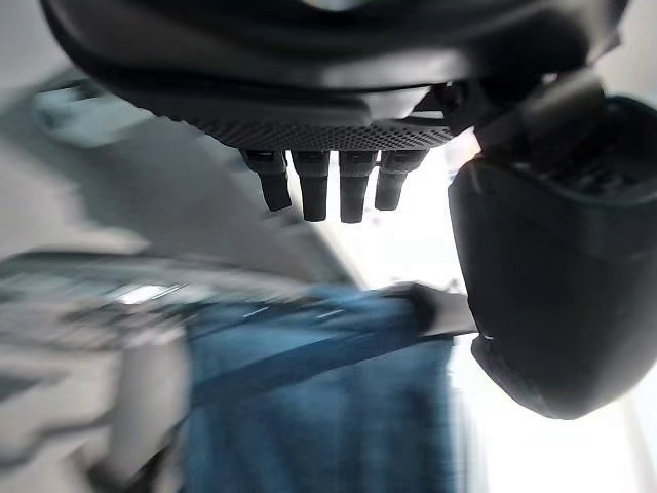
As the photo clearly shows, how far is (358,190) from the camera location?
16.2 cm

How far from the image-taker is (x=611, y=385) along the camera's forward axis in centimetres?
6.8

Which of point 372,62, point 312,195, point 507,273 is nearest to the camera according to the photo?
point 372,62

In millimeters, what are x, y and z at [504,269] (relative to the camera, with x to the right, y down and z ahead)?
(37, 3, 72)

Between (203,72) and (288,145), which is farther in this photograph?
(288,145)

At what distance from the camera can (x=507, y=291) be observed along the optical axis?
0.074 metres

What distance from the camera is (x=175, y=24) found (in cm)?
4.7

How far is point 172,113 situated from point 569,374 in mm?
104

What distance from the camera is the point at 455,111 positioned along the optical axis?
6.4 centimetres

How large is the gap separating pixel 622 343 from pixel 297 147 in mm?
88

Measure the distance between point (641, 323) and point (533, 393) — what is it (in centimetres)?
3.4

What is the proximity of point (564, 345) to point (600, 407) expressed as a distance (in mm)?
23

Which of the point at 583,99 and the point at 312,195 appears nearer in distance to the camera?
the point at 583,99

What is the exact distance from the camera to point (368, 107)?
0.210 feet

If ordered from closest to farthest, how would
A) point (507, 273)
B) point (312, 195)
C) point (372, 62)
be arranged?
point (372, 62) < point (507, 273) < point (312, 195)

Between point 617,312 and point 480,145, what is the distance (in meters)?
0.041

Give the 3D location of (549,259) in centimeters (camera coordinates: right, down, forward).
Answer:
(4.0, 0.1, 6.0)

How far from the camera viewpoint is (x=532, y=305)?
70 millimetres

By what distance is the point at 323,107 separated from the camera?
6.3 centimetres

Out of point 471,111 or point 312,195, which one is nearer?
point 471,111

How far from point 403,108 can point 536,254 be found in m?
0.041

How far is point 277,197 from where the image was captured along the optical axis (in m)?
0.167

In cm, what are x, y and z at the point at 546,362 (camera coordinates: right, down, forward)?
(4.8, 2.5, 7.3)
